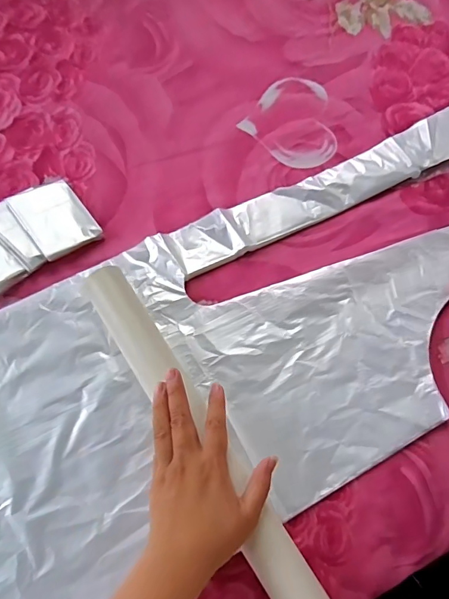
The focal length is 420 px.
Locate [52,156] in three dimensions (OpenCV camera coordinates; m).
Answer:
(-0.189, -0.153, 0.523)

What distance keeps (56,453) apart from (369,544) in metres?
0.293

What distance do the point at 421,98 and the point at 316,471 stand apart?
0.467 meters

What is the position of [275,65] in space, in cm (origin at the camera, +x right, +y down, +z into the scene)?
(6.7, -28.1, 57.0)

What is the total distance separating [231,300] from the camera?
43.7 centimetres

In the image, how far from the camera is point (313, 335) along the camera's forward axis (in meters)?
0.419

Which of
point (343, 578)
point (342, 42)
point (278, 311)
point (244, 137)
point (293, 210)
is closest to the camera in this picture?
point (343, 578)

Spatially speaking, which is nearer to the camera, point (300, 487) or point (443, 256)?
point (300, 487)

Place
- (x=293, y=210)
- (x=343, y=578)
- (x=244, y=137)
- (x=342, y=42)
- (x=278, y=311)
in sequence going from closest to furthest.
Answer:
(x=343, y=578)
(x=278, y=311)
(x=293, y=210)
(x=244, y=137)
(x=342, y=42)

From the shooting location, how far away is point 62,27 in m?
0.603

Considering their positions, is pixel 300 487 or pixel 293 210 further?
pixel 293 210

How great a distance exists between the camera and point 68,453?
37.8 centimetres

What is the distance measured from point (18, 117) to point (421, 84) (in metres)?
0.483

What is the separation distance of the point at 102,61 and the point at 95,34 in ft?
0.150

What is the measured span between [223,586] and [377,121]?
0.527 meters

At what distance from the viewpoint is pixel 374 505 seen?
353mm

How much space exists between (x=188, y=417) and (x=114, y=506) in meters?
0.109

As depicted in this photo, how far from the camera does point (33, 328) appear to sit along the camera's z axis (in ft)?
1.403

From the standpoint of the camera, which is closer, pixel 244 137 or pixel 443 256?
pixel 443 256

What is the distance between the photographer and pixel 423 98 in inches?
21.50

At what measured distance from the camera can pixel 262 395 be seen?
0.399 meters

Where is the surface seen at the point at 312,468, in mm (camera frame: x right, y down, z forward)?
(82, 157, 366)

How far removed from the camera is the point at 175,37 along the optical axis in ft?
1.936
